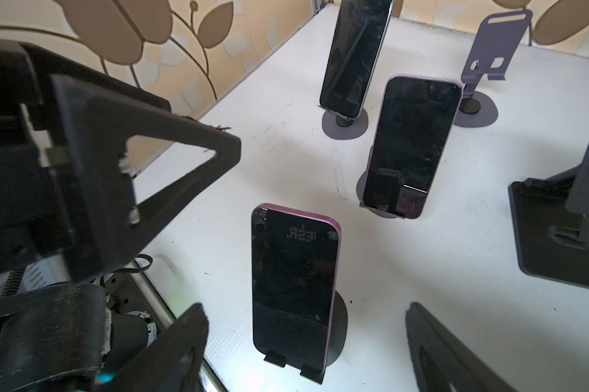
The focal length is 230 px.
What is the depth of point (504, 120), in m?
0.37
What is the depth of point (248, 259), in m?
0.33
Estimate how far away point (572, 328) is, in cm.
23.6
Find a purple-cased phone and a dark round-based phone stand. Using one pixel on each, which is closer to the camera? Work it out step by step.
Purple-cased phone: pixel (294, 286), depth ~ 18.8 cm
Dark round-based phone stand: pixel (340, 326), depth ~ 26.7 cm
Compare the depths: 18.8 < 26.7
Answer: purple-cased phone
